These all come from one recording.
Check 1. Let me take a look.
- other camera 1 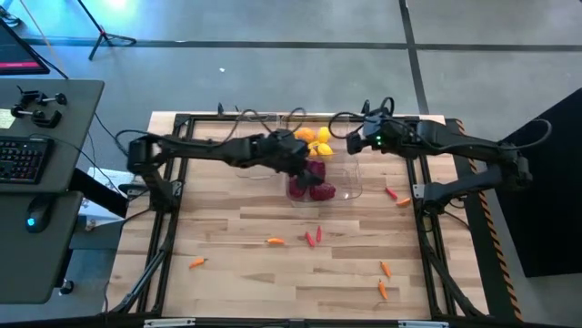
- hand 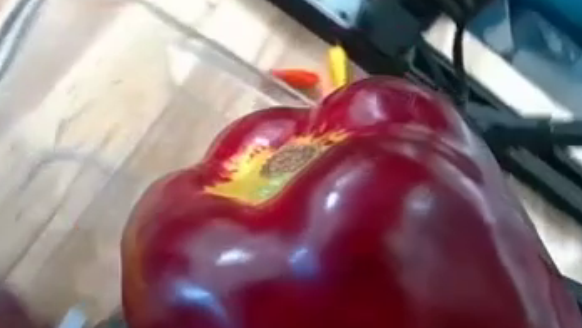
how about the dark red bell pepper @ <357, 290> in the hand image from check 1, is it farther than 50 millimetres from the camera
Yes.
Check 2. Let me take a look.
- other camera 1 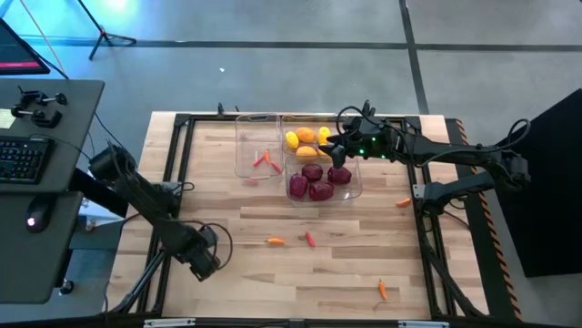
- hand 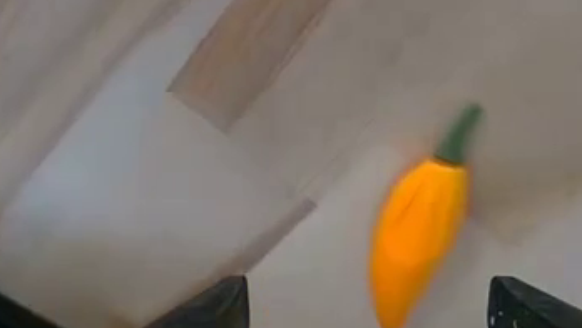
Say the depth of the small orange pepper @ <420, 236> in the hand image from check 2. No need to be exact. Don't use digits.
One hundred twenty-six millimetres.
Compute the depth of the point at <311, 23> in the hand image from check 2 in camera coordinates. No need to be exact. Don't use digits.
One hundred twelve millimetres.
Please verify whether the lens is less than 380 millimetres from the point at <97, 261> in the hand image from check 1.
Yes.
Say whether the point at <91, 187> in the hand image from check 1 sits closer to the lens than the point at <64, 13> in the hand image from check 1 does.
Yes.
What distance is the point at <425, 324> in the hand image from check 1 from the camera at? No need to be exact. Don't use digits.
Sixty-one millimetres.
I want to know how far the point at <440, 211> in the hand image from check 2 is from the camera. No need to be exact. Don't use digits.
One hundred twenty-three millimetres.
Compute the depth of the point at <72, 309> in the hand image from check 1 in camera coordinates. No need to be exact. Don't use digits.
Two hundred sixty-six millimetres.
